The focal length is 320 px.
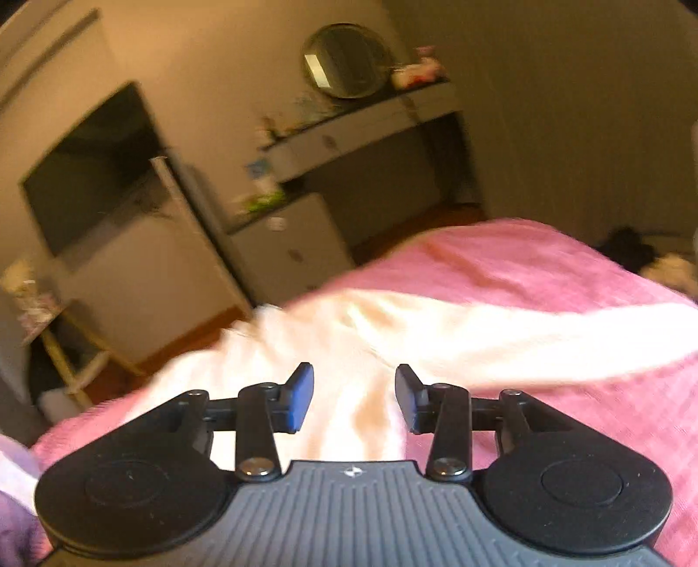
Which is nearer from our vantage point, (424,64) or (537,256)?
(537,256)

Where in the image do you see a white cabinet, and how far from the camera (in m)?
[287,244], 1.298 m

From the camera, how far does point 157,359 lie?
70.81 inches

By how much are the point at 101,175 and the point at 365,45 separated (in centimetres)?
153.7

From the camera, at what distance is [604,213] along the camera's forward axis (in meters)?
0.79

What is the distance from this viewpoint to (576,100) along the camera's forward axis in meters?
0.65

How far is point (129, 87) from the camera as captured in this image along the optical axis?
1.12m

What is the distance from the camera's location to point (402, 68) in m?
1.34

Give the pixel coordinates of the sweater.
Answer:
(349,344)

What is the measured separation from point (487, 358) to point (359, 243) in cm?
156.3

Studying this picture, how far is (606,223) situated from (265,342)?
41.58 inches

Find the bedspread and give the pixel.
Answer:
[545, 271]

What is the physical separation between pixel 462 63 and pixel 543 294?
1.19 m

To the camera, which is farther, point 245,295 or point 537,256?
point 245,295

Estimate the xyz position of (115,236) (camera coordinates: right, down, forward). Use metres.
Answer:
(-1.329, -0.339, 1.462)

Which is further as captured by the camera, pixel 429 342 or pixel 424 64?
pixel 424 64

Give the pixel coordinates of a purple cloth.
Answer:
(13, 493)

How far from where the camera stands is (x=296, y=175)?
4.023 feet

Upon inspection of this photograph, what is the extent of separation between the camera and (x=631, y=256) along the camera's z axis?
705mm

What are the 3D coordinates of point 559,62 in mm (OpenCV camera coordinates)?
(595, -676, 613)

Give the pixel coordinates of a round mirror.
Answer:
(344, 60)

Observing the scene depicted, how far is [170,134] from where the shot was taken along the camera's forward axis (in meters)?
1.30
